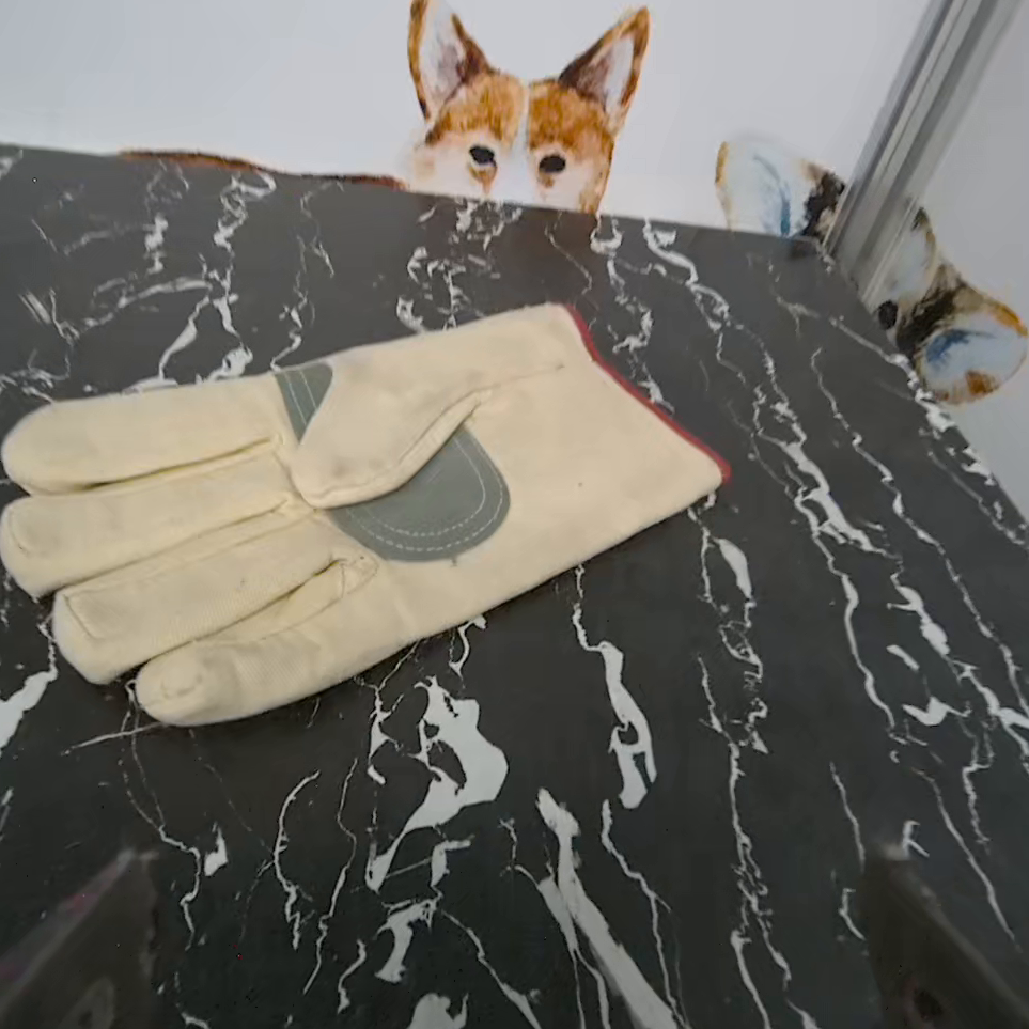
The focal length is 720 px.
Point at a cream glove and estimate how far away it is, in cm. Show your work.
Position in the image: (341, 512)
Edges: (21, 586), (704, 448)
Apparent size = sqrt((704 - 21)^2 + (586 - 448)^2) = 697 px
True size ≈ 25.2 cm
Distance = focal length * true size / apparent size = 720 * 25.2 / 697 = 26.0 cm
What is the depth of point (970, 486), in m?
0.34
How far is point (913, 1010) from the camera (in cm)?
8.7
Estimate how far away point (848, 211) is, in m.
0.51
